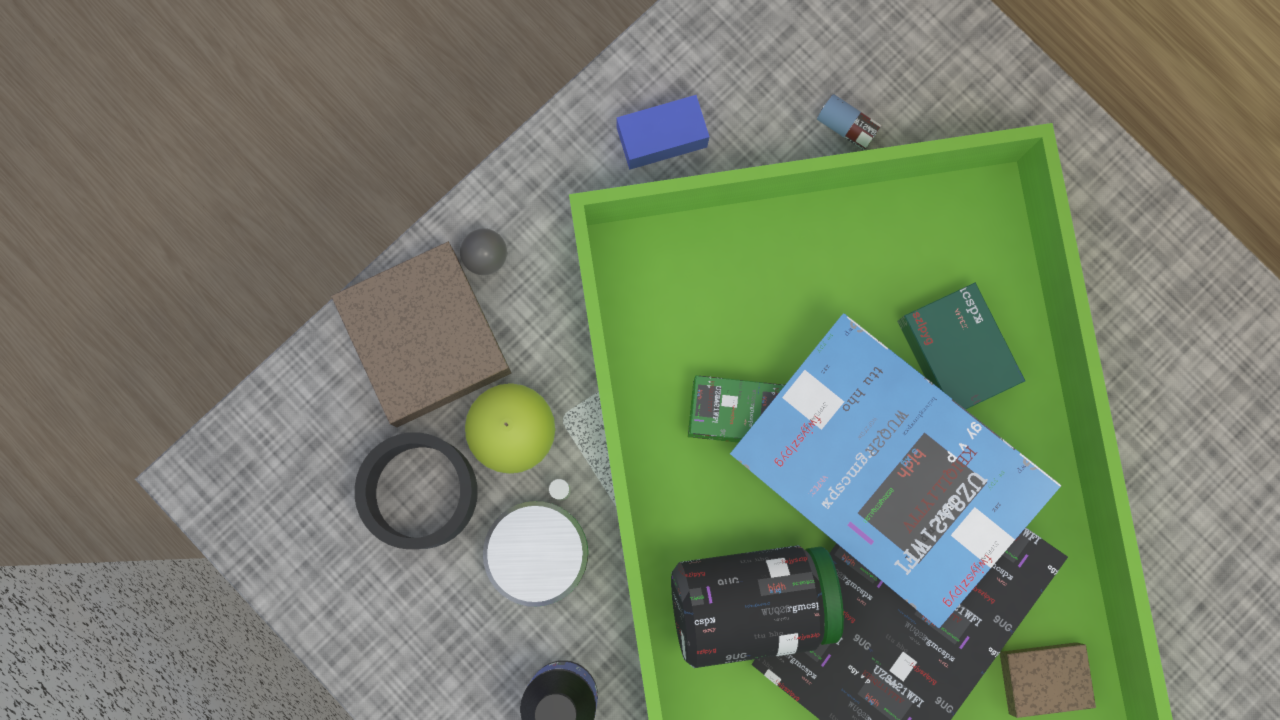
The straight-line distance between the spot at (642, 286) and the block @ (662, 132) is 13.2 cm.
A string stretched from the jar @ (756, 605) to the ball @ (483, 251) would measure 36.7 cm.
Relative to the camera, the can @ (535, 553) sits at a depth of 109.2 cm.
